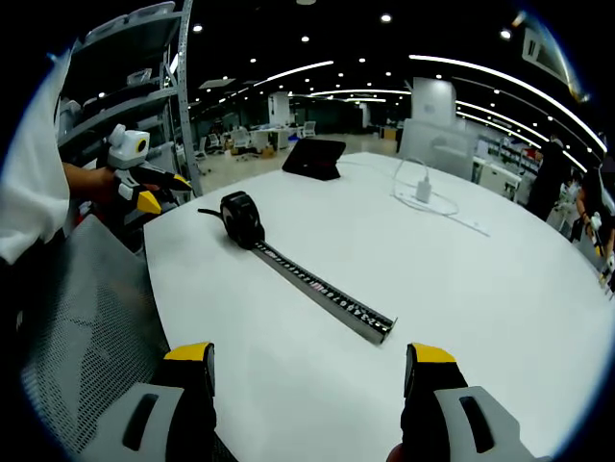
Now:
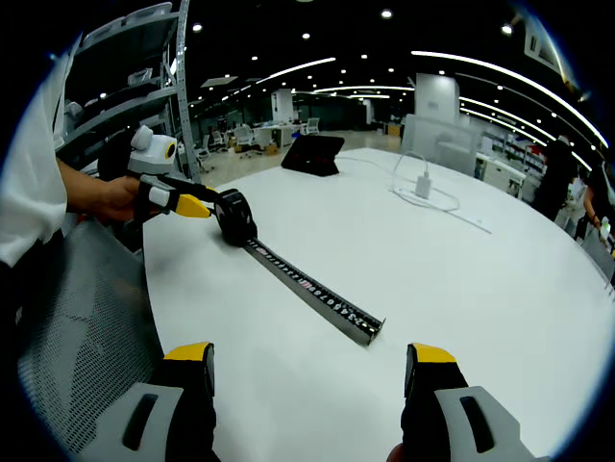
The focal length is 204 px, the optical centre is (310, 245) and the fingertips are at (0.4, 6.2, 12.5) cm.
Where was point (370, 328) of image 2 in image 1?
[383, 327]
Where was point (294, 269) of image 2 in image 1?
[305, 271]
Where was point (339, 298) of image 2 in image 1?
[352, 300]
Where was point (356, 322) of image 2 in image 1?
[369, 322]
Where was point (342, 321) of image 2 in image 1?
[355, 322]
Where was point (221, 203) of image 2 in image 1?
[229, 206]
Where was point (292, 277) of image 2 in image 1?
[303, 280]
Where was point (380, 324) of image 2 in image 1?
[392, 324]
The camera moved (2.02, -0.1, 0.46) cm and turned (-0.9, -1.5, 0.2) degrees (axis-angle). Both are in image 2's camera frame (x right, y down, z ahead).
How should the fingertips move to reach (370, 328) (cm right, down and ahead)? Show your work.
In image 1: (383, 327)
Lens distortion: too large to triangulate
Depth by eye ≈ 18.3 cm
Right of the camera ≈ 5.9 cm
Down from the camera ≈ 8.2 cm
From the fingertips = (right, down, depth) − fingertips = (5.9, 8.2, 18.3) − (0.4, 6.2, 12.5) = (5.5, 2.0, 5.8) cm
Between the fingers? no
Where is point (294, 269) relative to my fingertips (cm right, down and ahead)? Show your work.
In image 1: (305, 271)
Lens distortion: small
Without the rotation = (305, 271) rotated by (0.9, 1.5, -0.2) degrees = (310, 268)
Shift in x = 310 − 294 = 16 px
Pixels from centre = 310 − 310 = 0 px
Depth = (focal length × move right − pixels from centre × move ahead) ÷ shift = (204 × 2.02 − 0 × 0.46) ÷ 16 = (412.08 − 0) ÷ 16 = 412.08 ÷ 16 = 25.8 cm
Right of the camera = (x − centre x) × depth ÷ focal length = (294 − 310) × 25.8 ÷ 204 = -2.0 cm
Down from the camera = (y − centre y) × depth ÷ focal length = (269 − 245) × 25.8 ÷ 204 = 3.0 cm
From the fingertips = (right, down, depth) − fingertips = (-2.0, 3.0, 25.8) − (0.4, 6.2, 12.5) = (-2.4, -3.2, 13.3) cm
Between the fingers? no
